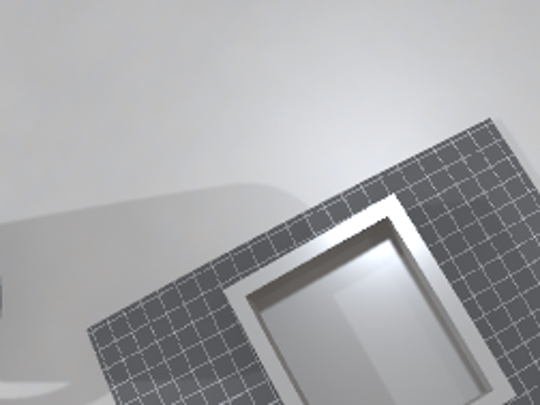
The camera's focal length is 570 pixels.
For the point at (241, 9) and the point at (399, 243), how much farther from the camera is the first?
0.069 metres
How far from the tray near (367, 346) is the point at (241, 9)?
0.193 metres
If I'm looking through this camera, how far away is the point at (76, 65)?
0.319 metres
